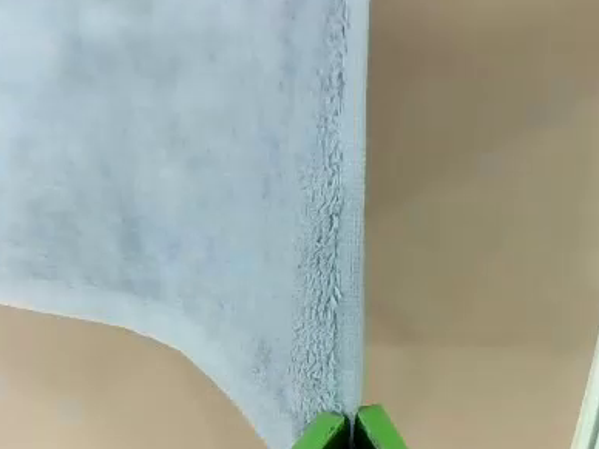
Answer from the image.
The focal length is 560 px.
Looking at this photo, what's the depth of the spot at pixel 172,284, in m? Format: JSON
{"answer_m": 0.273}
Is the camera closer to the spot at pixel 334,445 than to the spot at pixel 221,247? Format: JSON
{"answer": true}
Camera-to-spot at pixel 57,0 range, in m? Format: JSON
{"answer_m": 0.259}
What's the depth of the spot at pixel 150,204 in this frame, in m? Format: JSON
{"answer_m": 0.268}
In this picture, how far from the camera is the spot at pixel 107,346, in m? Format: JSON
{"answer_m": 0.284}
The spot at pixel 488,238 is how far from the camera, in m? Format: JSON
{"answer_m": 0.250}
